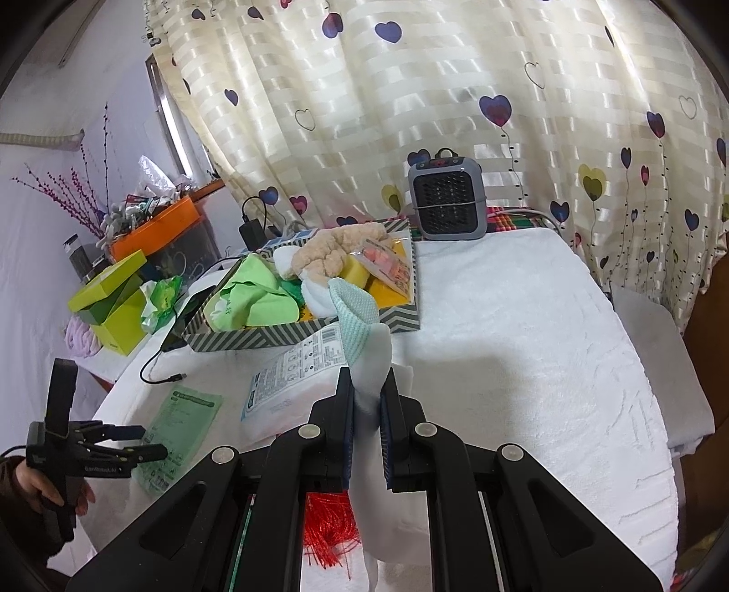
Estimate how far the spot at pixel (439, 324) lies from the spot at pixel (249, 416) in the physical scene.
20 cm.
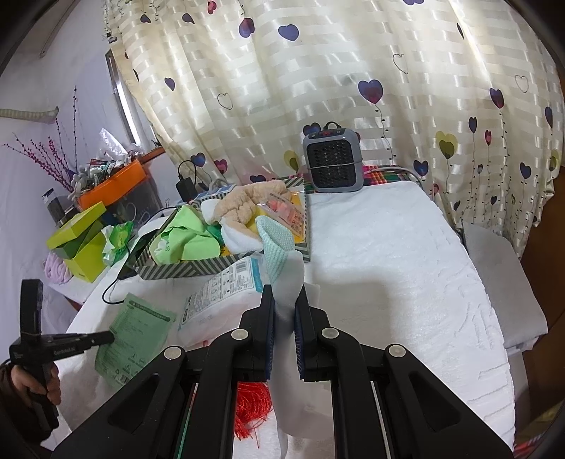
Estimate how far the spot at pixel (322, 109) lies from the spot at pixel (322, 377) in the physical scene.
54 cm.
